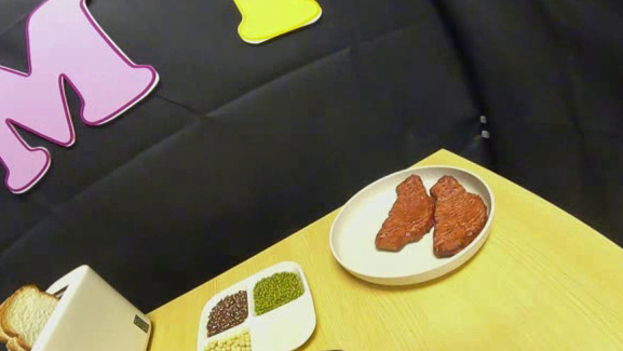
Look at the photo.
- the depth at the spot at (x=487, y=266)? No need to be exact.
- 286 mm
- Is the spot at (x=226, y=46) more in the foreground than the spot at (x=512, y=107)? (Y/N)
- Y
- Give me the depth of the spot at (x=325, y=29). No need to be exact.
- 574 mm
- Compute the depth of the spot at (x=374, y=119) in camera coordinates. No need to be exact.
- 637 mm
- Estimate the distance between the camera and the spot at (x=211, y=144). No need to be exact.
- 556 mm
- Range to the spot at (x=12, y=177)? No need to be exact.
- 448 mm
